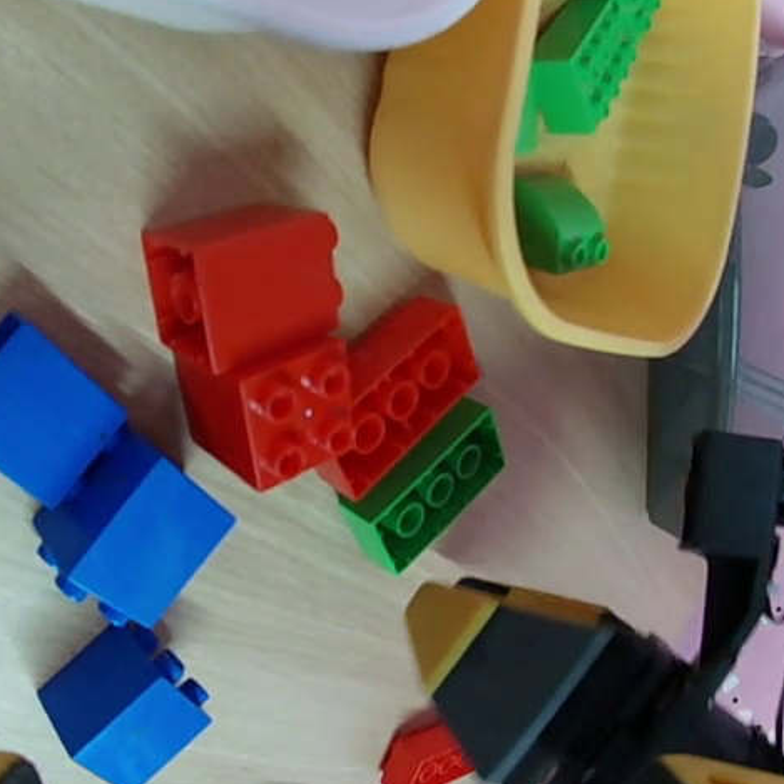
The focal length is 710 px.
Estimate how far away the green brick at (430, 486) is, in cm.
26.9
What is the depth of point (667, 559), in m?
0.53
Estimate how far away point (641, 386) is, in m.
0.38
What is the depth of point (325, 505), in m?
0.25
